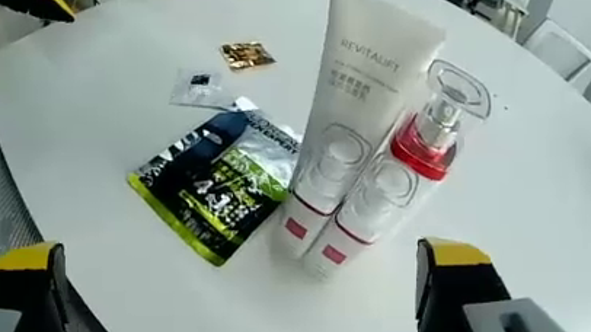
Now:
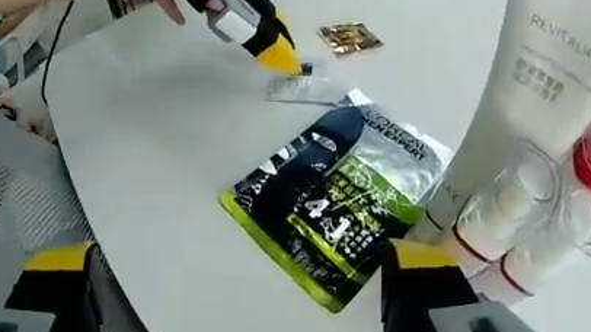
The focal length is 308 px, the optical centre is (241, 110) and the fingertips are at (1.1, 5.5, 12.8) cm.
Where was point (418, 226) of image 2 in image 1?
[286, 202]
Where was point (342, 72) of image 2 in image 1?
[235, 83]
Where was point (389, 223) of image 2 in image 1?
[262, 200]
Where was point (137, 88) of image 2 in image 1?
[63, 87]
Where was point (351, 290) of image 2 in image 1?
[230, 249]
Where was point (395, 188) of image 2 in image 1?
[268, 174]
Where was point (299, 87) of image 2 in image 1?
[196, 94]
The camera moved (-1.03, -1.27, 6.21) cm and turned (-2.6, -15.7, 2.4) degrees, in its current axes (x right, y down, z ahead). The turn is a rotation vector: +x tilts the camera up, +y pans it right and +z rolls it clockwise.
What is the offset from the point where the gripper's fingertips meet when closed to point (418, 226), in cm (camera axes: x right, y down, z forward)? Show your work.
Match in image 1: (286, 202)
Lens distortion: too large to triangulate
Estimated depth ≈ 16.3 cm
Right of the camera ≈ 11.3 cm
Down from the camera ≈ 7.4 cm
Offset = (right, down, depth) − fingertips = (11.3, 7.4, 16.3) − (1.1, 5.5, 12.8) = (10.2, 1.9, 3.5) cm
Would the fingertips close on that exact spot? no
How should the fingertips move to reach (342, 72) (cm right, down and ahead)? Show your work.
Match in image 1: (235, 83)
Lens distortion: too large to triangulate
Estimated depth ≈ 30.0 cm
Right of the camera ≈ 10.3 cm
Down from the camera ≈ -3.9 cm
Offset = (right, down, depth) − fingertips = (10.3, -3.9, 30.0) − (1.1, 5.5, 12.8) = (9.2, -9.4, 17.2) cm
Would the fingertips close on that exact spot? no
